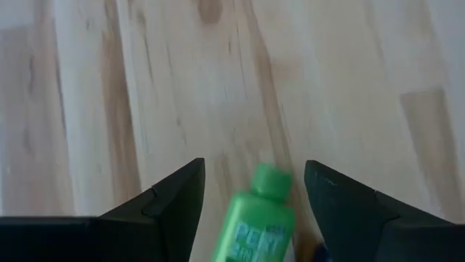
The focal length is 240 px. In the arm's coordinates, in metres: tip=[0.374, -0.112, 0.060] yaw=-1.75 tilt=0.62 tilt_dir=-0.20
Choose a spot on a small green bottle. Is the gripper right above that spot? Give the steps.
Small green bottle: at (256, 217)
Spot straight below the gripper: (250, 179)
Gap right in the picture ≈ 0.002 m
Gap up in the picture ≈ -0.021 m
Picture right, in the arm's axes = (cos(yaw), sin(yaw)) = (cos(-1.75), sin(-1.75)) = (-0.178, -0.984)
Picture up, in the arm's axes = (-sin(yaw), cos(yaw)) = (0.984, -0.178)
Move = gap right × picture right + gap up × picture up = 0.002 × (-0.178, -0.984) + (-0.021) × (0.984, -0.178) = (-0.021, 0.002) m
Goal = tip + move = (0.374, -0.112) + (-0.021, 0.002) = (0.353, -0.110) m
Distance to move = √((-0.021)² + 0.002²) = 0.021 m
Lined up (within 0.02 m)? 0.021 ≥ 0.02, so no
